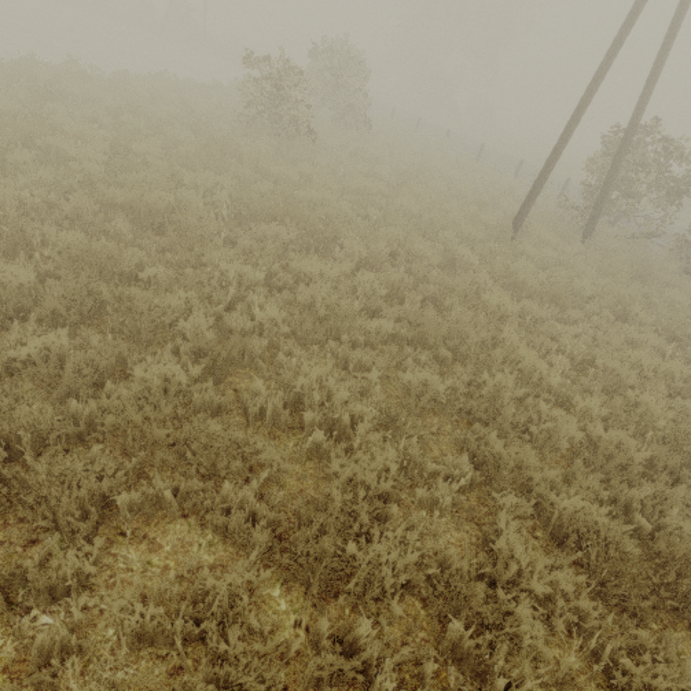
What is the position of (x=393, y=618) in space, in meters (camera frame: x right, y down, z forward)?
(0.35, 1.92, 3.25)

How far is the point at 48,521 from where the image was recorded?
10.0ft

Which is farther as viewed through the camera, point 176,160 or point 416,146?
point 416,146

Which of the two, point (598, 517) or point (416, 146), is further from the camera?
point (416, 146)

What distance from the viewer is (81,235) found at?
5882 mm

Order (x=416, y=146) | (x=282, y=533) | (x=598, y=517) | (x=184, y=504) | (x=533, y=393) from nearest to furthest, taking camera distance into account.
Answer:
1. (x=184, y=504)
2. (x=282, y=533)
3. (x=598, y=517)
4. (x=533, y=393)
5. (x=416, y=146)

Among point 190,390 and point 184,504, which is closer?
point 184,504

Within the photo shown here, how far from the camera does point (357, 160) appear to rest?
1379cm

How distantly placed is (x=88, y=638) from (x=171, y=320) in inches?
114

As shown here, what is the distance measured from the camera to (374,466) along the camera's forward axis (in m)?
3.70

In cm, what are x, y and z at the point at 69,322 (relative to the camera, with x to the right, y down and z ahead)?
(-287, -26, 467)

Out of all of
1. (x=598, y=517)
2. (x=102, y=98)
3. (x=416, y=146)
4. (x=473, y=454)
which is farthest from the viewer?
(x=416, y=146)

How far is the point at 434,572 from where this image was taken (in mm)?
3478

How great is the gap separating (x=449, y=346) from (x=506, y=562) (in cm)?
322

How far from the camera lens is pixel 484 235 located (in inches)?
391

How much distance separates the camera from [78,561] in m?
2.84

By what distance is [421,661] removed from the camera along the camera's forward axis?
3115mm

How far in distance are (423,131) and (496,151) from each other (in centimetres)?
471

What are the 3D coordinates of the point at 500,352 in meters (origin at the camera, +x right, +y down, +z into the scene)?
(1.98, 0.07, 5.55)

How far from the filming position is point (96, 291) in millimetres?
4840

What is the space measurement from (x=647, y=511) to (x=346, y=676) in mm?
3495
